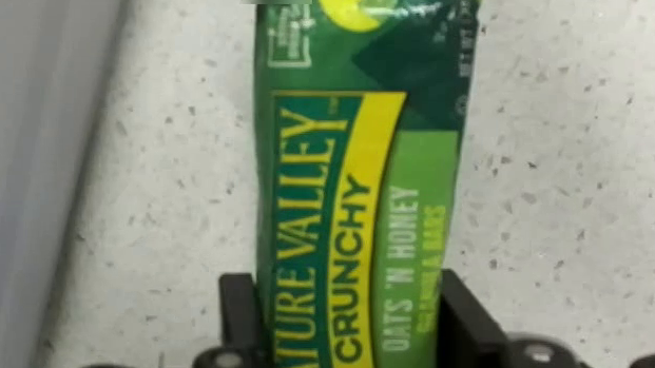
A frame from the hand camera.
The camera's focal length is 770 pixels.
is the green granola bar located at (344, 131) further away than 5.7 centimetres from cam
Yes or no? yes
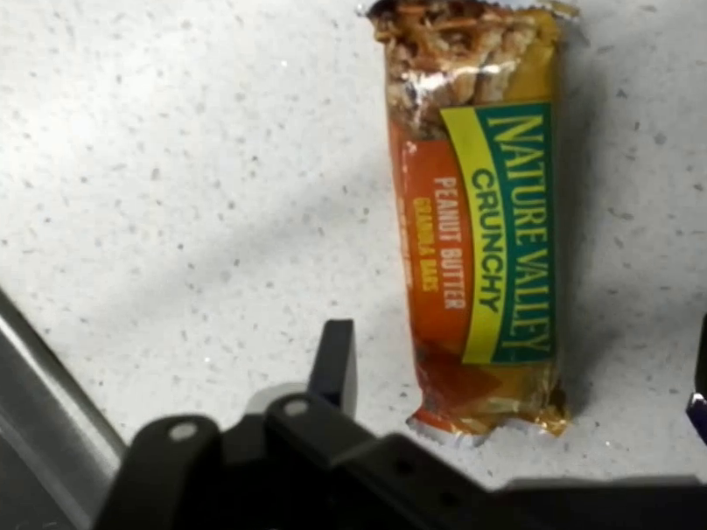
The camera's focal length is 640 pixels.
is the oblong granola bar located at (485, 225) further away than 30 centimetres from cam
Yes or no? no
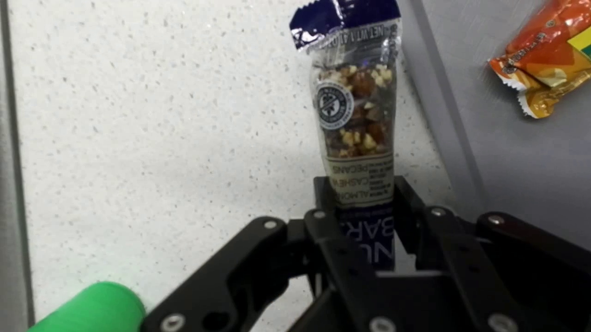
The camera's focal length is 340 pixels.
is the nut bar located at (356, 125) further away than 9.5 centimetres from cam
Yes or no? yes
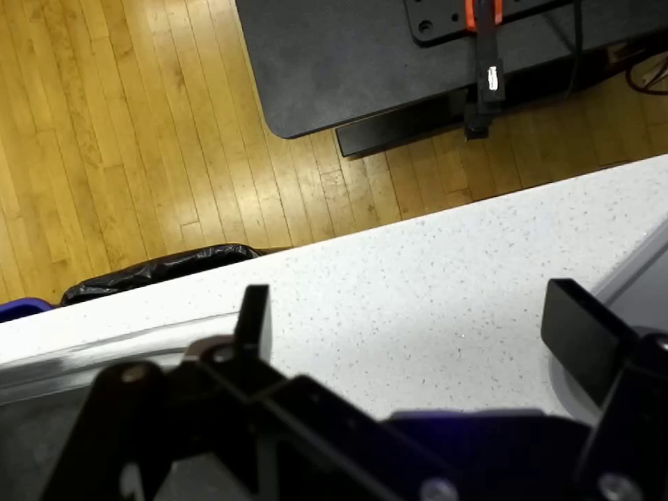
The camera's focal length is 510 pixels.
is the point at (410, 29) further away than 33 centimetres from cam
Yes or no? yes
